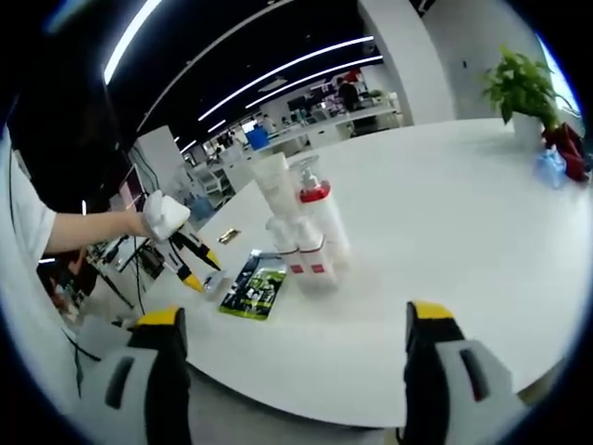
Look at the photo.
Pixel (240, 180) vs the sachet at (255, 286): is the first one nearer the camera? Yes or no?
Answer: No.
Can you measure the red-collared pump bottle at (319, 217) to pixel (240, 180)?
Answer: 292.8 cm.
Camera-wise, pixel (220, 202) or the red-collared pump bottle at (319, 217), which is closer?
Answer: The red-collared pump bottle at (319, 217).
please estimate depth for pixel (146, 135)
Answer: 330.7 cm.
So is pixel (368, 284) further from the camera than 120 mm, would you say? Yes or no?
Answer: Yes.
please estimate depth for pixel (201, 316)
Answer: 30.6 cm.
